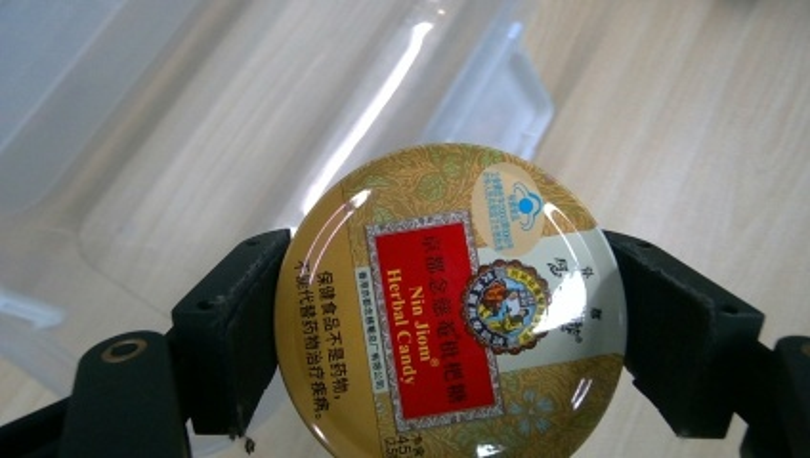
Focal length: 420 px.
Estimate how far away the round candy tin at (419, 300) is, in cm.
7.9
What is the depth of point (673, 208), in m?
0.238
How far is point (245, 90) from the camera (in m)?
0.266
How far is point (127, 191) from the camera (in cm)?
25.4
